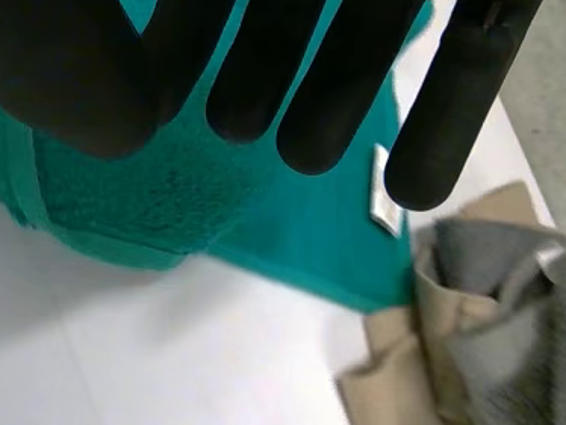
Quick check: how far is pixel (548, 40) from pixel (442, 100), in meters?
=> The distance is about 0.534 meters.
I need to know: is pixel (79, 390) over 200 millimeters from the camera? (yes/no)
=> No
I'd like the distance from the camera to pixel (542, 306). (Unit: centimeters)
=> 27.3 centimeters.
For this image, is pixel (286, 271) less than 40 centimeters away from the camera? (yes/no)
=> Yes
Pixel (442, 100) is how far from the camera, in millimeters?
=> Pixel (442, 100) sits about 120 millimeters away.
